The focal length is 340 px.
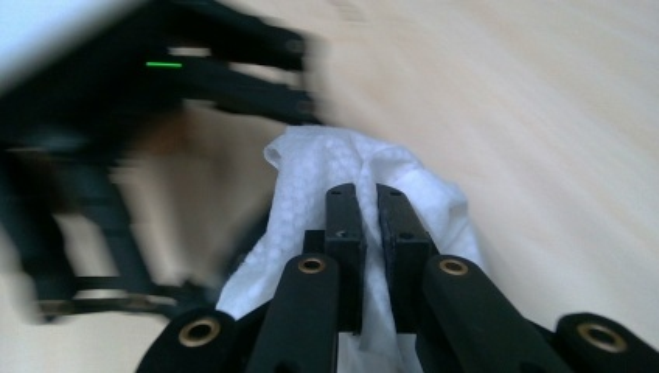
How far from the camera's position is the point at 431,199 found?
9.3 cm

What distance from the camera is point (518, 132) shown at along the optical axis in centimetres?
15.8

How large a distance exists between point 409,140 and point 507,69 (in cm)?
6.7

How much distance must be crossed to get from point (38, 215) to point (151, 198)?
98 mm

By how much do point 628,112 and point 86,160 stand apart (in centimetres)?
21.2

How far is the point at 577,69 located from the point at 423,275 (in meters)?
0.17

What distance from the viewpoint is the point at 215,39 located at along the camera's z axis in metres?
0.12

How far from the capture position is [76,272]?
4.05 inches

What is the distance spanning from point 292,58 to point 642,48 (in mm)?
173

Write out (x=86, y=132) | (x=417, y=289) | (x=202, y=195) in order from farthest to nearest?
1. (x=202, y=195)
2. (x=86, y=132)
3. (x=417, y=289)

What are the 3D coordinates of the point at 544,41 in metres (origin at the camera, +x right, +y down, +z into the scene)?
(0.117, -0.078, 0.181)

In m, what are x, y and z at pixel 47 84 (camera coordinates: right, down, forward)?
(-0.072, -0.026, 0.086)

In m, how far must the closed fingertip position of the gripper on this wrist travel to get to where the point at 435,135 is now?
0.08

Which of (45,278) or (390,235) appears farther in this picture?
(45,278)

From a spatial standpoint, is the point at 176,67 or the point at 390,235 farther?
the point at 176,67

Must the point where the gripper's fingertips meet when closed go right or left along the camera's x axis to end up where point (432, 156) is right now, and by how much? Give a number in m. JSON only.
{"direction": "right", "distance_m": 0.041}

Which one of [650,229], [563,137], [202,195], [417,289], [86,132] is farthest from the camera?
[202,195]

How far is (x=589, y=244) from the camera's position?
0.423 feet

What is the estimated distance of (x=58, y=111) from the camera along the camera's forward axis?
92mm

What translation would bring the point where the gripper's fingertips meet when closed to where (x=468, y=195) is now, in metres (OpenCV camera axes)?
(0.053, -0.003, 0.037)

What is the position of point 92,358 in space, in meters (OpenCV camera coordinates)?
(-0.107, 0.078, 0.152)

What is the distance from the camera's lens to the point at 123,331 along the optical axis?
0.15m

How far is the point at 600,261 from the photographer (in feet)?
0.41

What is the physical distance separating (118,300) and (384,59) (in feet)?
0.58

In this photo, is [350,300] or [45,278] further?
[45,278]

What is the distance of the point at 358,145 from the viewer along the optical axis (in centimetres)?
10.0

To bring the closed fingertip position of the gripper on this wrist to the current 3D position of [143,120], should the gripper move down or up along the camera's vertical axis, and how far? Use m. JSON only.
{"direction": "up", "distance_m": 0.027}
